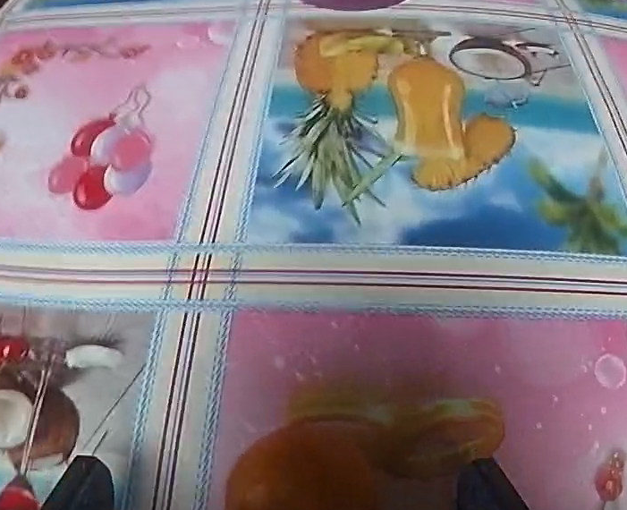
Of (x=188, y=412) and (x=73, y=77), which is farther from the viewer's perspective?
(x=73, y=77)

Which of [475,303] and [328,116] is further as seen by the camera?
[328,116]

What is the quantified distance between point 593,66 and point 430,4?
0.08 metres

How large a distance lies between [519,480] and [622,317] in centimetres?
5.8

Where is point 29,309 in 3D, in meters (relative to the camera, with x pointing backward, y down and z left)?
(-0.154, 0.015, 0.087)

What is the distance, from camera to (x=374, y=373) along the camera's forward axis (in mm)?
136

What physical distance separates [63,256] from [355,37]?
144mm

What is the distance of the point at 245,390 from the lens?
13.6cm

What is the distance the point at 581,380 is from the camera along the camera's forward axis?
13.0 centimetres

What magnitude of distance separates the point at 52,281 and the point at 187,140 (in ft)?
0.22

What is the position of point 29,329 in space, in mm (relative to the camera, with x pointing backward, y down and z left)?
(-150, 21, 86)

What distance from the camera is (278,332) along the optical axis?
14.4cm

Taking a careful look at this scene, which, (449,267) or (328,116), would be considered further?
(328,116)

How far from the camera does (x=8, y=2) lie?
0.849 feet

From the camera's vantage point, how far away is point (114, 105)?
204 millimetres

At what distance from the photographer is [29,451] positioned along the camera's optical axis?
0.13 m

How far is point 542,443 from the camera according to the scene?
122mm

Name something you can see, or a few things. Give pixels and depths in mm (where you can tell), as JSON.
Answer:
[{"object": "fruit-print tablecloth", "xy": [381, 267], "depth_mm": 153}, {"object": "orange", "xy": [300, 500]}]
